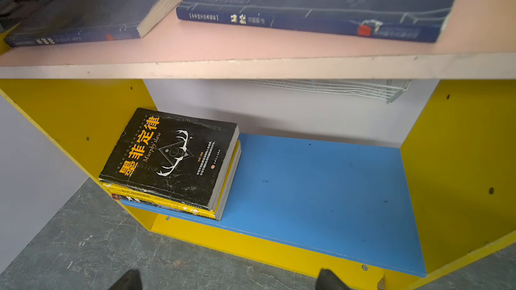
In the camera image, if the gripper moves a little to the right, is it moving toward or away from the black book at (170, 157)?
Away from.
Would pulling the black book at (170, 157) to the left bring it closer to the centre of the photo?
No.
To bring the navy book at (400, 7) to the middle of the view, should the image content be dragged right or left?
Left.
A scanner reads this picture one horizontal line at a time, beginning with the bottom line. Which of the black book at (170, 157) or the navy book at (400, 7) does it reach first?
The black book.
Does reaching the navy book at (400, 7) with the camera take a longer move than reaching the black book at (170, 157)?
No.
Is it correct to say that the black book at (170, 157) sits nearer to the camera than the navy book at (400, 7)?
No.
